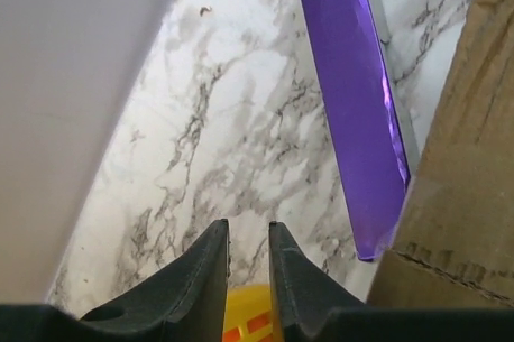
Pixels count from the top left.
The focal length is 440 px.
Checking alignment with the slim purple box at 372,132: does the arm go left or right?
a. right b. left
a. right
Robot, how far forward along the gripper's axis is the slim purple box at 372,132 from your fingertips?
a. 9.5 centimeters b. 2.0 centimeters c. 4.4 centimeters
a. 9.5 centimeters
